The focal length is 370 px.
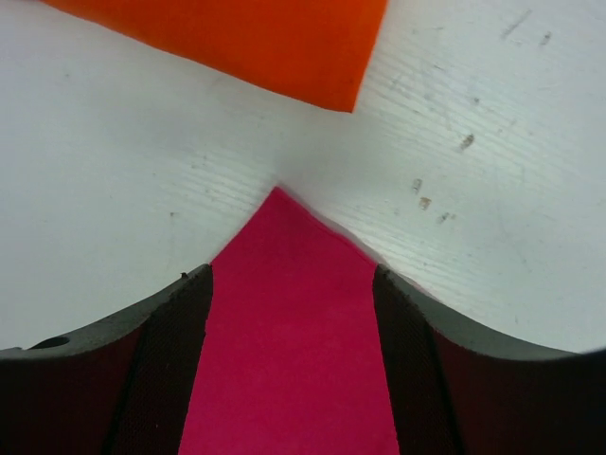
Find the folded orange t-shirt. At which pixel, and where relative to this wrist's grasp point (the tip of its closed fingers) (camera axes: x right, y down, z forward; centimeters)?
(238, 39), offset (-2.1, -10.4, 0.4)

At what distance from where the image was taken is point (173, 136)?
0.197 metres

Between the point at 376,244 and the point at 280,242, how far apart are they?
0.180 feet

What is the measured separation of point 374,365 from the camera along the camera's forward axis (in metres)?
0.241

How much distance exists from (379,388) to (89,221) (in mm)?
213

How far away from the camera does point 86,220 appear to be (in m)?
0.220

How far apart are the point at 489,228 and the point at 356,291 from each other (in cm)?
8.2

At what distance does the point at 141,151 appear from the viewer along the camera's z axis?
0.202 metres

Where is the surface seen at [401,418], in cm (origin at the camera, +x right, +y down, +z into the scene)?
(2.7, 5.5, 10.8)

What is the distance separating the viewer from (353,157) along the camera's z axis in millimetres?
194

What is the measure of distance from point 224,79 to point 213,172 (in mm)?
49

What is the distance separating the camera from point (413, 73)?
0.177 metres

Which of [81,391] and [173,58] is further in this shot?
[173,58]

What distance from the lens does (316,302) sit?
0.228m

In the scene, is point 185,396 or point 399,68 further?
point 399,68

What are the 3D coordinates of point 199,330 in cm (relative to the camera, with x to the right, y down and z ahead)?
(-3.9, 3.5, 13.1)

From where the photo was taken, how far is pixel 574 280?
209 mm

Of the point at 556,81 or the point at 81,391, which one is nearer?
the point at 81,391
